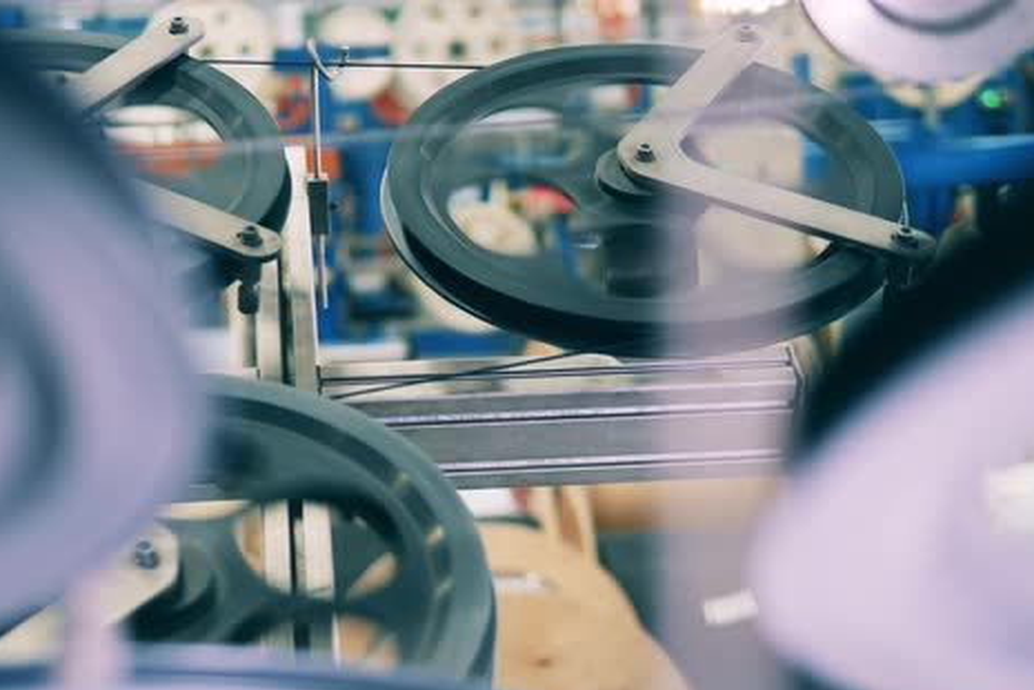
Hey, which is nearer the camera, the spinning pulley wheel at (645, 201) or the surface at (36, 290)? Return JSON. Answer: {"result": "surface at (36, 290)"}
Check if the surface at (163, 334) is closer to camera than the vertical metal rod. Return JSON. Answer: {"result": true}
What's the distance from my viewpoint to the surface at (970, 366)? [centimetres] Return JSON. Answer: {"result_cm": 67}
Measure the straight-line distance from the pulley rim at (619, 312) to the spinning pulley wheel at (645, 201). [centimetres] Return JSON. Answer: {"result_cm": 13}
how far away is the pulley rim at (619, 312) from the camera in this shot
[centimetres] Return JSON. Answer: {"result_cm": 120}
So how far away from us is the surface at (806, 308) in this picture? [centimetres] Return JSON. Answer: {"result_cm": 122}
I'm wondering how far the surface at (970, 366) is from the vertical metal rod at (316, 121). [centimetres] Return JSON. Answer: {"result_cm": 69}
